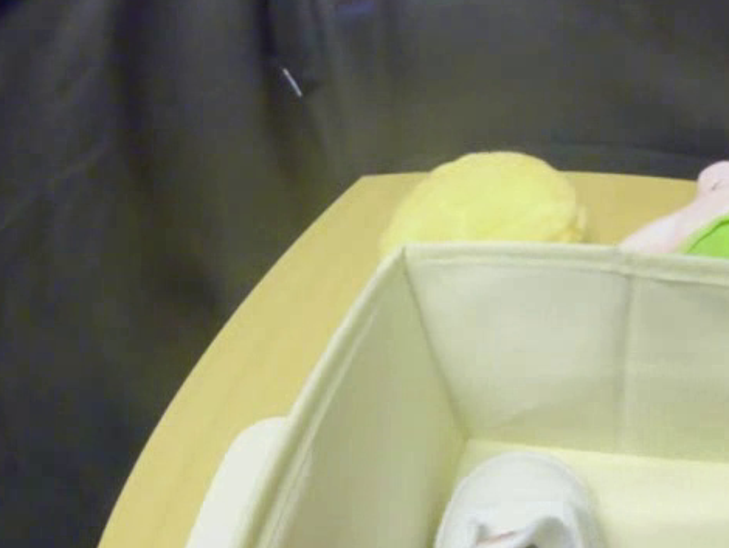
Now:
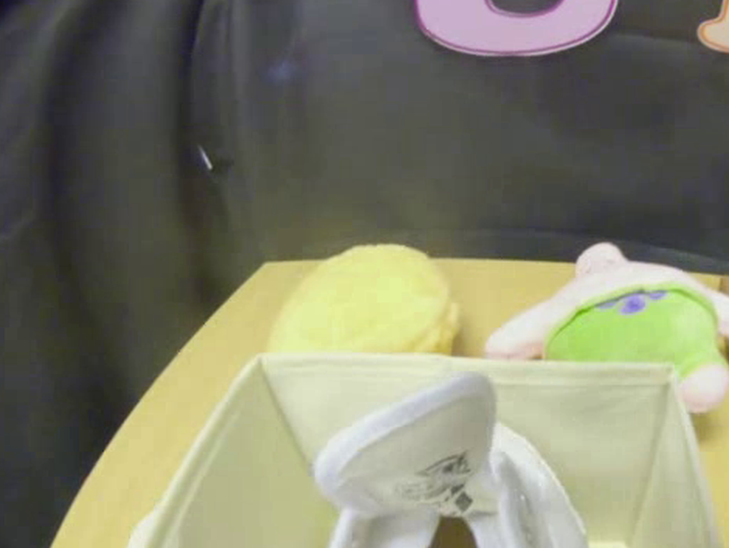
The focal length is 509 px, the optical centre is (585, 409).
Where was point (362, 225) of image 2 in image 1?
[462, 141]
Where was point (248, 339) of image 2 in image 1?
[348, 253]
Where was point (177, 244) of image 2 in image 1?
[263, 166]
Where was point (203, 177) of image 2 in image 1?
[291, 97]
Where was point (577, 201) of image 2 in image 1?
[691, 122]
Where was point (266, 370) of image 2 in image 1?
[408, 261]
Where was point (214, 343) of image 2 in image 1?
[311, 256]
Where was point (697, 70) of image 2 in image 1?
out of view
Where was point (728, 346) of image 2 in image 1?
out of view
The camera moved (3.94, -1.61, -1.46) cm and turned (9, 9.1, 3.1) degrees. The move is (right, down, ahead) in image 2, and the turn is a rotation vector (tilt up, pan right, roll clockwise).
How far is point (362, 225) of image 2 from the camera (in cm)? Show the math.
In image 1: (462, 141)
Lens distortion: too large to triangulate
Depth ≈ 77.3 cm
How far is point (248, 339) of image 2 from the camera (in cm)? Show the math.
In image 1: (348, 253)
Lens distortion: too large to triangulate
Depth ≈ 48.9 cm
